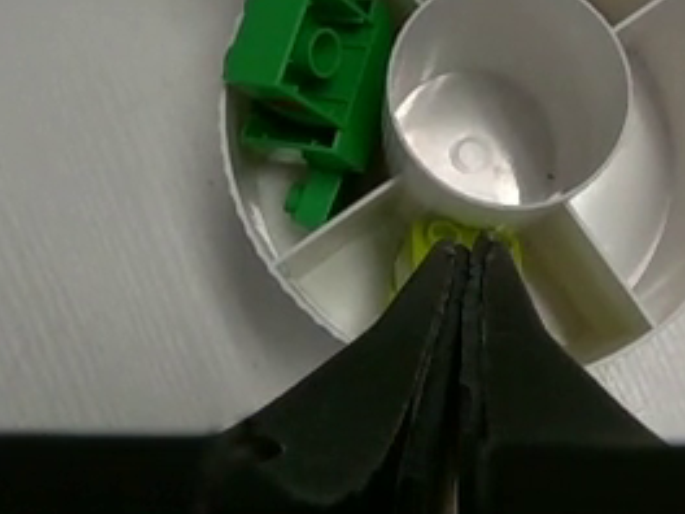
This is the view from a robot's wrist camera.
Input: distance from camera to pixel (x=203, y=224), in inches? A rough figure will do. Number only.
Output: 14
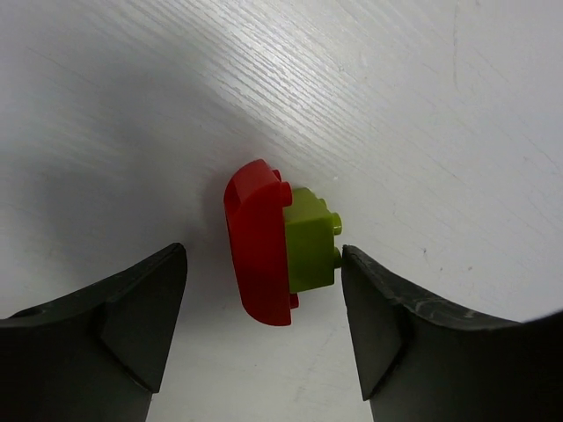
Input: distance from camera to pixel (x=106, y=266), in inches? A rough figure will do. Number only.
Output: 6
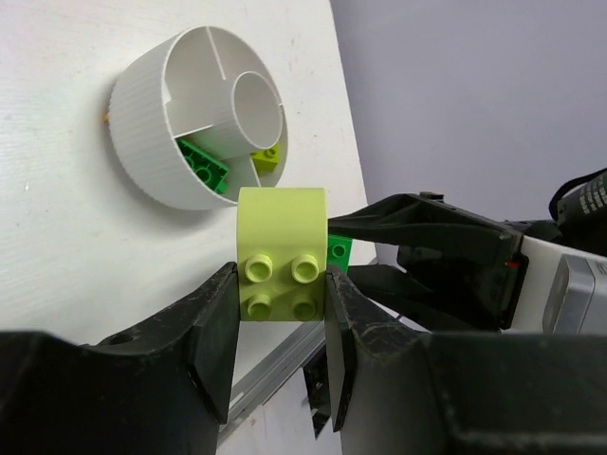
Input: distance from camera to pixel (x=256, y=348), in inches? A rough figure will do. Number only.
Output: 18
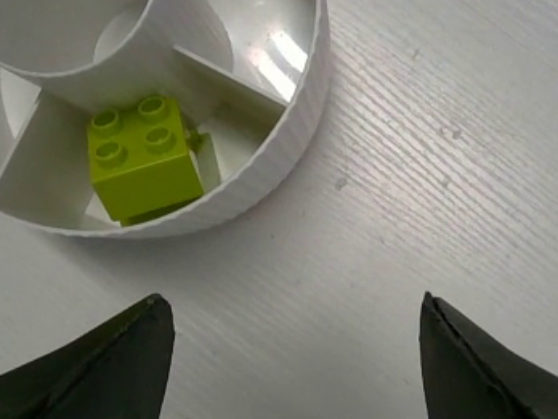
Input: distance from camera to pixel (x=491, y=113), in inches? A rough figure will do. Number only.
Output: 11
